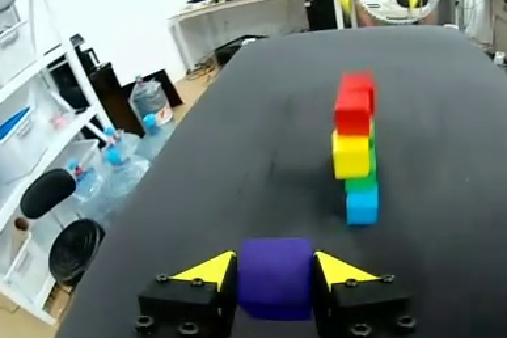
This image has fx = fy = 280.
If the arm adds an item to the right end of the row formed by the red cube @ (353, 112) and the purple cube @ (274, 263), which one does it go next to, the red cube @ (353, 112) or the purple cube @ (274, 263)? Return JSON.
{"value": "the red cube"}
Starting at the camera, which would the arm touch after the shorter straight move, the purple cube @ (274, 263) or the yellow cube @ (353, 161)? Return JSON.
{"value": "the purple cube"}
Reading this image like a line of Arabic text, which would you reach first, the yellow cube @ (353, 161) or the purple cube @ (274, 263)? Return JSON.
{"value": "the yellow cube"}
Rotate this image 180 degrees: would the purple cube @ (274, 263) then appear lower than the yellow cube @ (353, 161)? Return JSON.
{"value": "no"}
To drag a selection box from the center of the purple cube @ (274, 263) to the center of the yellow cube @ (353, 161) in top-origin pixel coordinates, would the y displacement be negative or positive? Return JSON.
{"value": "negative"}
